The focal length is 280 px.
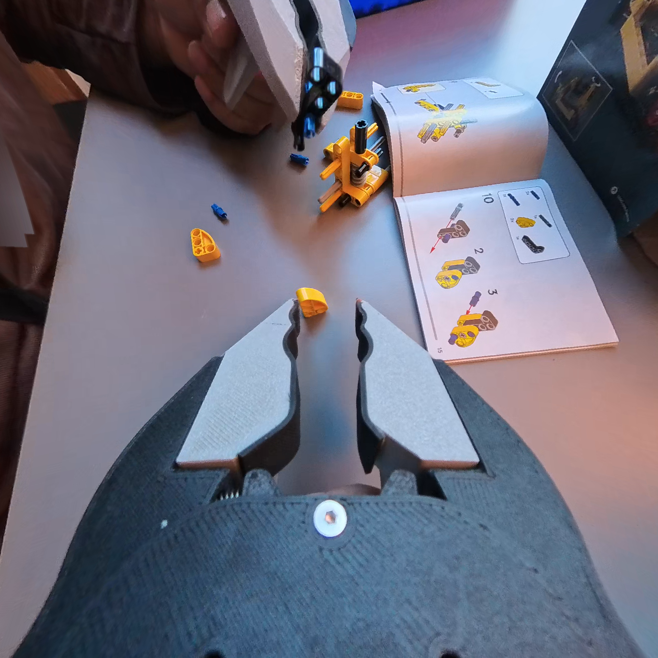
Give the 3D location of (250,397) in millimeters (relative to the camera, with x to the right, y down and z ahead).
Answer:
(-23, 20, 79)

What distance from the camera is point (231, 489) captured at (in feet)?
0.21

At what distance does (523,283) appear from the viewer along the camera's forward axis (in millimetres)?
166

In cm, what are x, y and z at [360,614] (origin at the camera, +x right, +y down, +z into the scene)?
(0.4, 4.1, 4.0)

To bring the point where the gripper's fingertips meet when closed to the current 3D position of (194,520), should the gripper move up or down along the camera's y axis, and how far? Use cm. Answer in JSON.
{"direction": "down", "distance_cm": 4.8}

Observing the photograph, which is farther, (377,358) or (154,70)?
(154,70)

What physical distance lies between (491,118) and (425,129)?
1.70 inches

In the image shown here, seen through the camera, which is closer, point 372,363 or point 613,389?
point 372,363

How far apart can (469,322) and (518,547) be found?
131mm

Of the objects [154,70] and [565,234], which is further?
[154,70]

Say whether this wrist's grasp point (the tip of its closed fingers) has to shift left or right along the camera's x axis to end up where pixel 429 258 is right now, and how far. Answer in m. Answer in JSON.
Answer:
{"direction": "right", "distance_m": 0.065}

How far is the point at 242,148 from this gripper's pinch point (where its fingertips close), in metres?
0.17

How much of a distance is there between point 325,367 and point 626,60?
24.1 centimetres

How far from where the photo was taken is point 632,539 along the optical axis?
122 millimetres

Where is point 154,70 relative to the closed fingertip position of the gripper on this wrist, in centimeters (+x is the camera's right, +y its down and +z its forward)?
(-14.9, -20.7, 8.3)

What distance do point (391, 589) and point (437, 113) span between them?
0.24m

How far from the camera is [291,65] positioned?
0.12 meters

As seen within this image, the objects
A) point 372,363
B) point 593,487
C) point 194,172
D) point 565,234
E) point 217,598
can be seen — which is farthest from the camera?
point 194,172

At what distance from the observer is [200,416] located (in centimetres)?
7.3

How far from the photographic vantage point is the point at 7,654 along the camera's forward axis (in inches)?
4.90

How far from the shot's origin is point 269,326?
110 millimetres

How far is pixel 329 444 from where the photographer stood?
14.5 centimetres

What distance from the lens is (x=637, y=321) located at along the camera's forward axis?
0.15m

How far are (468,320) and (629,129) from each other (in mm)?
144

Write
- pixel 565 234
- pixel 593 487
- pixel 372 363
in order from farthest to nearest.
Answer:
pixel 565 234
pixel 593 487
pixel 372 363

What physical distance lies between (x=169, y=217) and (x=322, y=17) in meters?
0.15

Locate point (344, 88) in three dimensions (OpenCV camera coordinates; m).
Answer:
(0.014, -0.211, 0.242)
